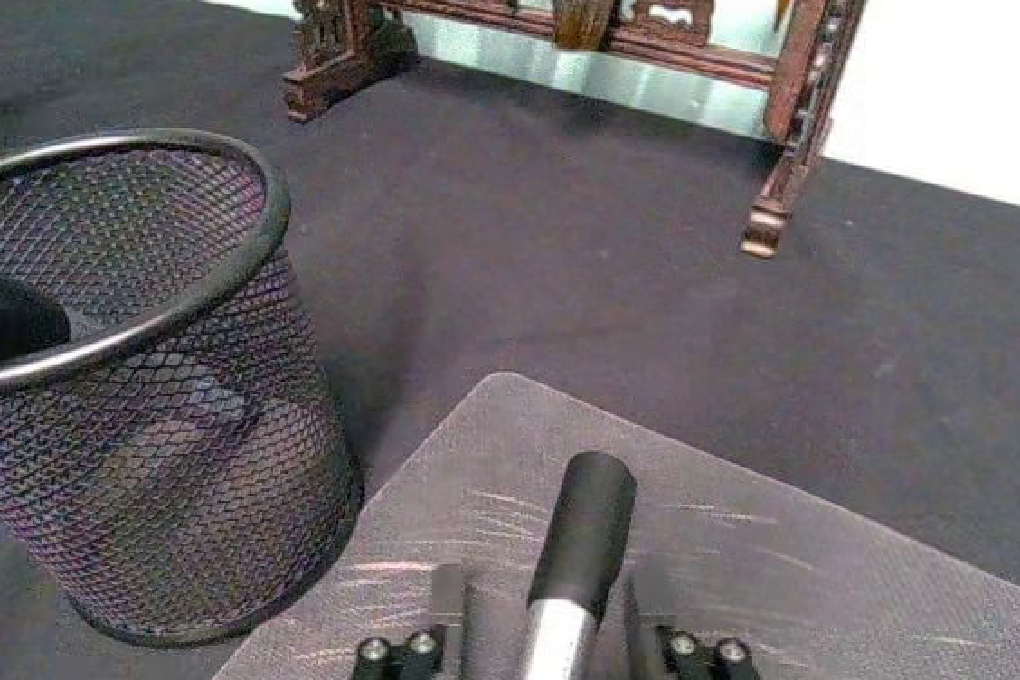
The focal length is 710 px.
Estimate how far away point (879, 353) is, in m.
0.253
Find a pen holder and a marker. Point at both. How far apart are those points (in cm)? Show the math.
Pen holder: at (122, 386), depth ≈ 12.3 cm
Marker: at (577, 521), depth ≈ 18.3 cm
Difference in the image plane ≈ 9.2 cm
Depth difference = 18.3 - 12.3 = 6.0 cm
Straight-line distance = √(difference in the image plane² + depth difference²) = √(9.2² + 6.0²) = 11.0 cm
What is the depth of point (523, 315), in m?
0.268
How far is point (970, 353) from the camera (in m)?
0.253
